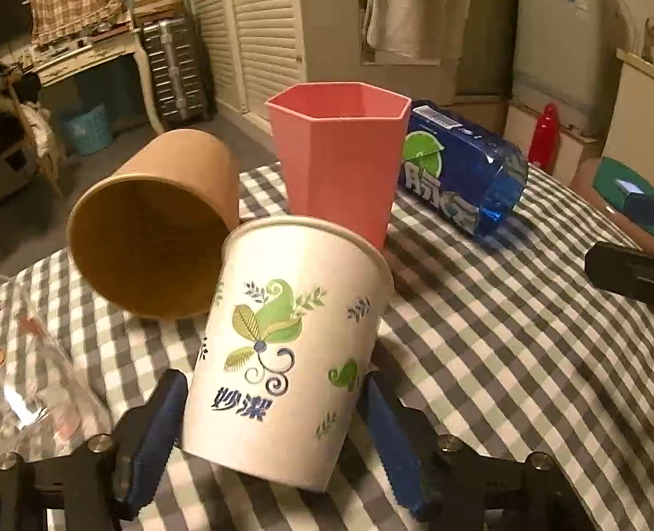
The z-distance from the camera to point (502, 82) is 140.2 centimeters.
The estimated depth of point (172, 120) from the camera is 175.6 centimeters.
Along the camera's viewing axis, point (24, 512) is 3.6 centimeters out.
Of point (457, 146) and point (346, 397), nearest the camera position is point (346, 397).
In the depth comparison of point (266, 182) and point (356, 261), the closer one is point (356, 261).
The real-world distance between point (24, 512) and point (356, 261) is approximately 11.3 centimeters.
